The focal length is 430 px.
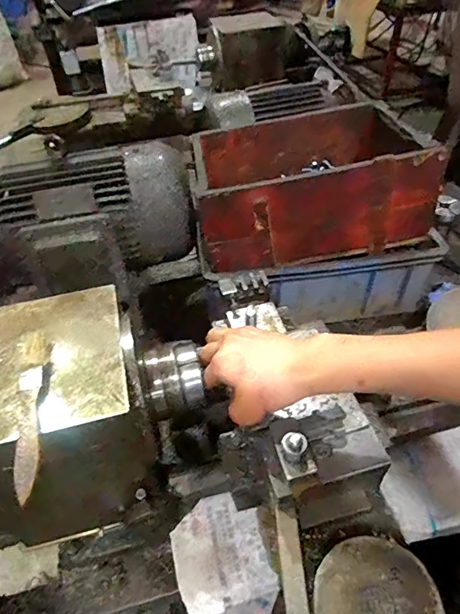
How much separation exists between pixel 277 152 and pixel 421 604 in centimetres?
69.7

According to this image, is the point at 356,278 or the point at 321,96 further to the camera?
the point at 321,96

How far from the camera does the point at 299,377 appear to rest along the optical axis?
356 millimetres

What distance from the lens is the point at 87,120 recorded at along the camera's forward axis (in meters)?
1.200

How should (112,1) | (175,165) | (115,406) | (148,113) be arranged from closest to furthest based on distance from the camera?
(115,406), (175,165), (148,113), (112,1)

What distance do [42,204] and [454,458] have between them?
2.152 feet

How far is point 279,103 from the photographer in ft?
3.098

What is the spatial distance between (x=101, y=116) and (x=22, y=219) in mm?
704

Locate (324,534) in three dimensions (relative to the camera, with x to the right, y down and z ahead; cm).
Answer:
(8.8, 21.2, 40.5)

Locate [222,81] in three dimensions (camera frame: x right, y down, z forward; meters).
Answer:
(-0.021, -0.637, 1.228)

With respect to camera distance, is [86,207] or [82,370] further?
[86,207]

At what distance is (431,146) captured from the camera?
615mm

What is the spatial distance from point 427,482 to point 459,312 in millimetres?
232

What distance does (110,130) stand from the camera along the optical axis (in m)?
1.156

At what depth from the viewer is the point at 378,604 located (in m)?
0.350

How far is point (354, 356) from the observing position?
1.159ft

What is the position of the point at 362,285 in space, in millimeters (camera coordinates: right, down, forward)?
(219, -36, 721)

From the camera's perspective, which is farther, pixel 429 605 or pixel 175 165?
pixel 175 165

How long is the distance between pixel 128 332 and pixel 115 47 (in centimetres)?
254.0

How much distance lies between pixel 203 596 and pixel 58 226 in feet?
1.635

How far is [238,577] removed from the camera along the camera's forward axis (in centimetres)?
51.8

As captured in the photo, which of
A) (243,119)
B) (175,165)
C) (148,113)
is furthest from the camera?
(148,113)

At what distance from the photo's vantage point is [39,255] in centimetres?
57.9
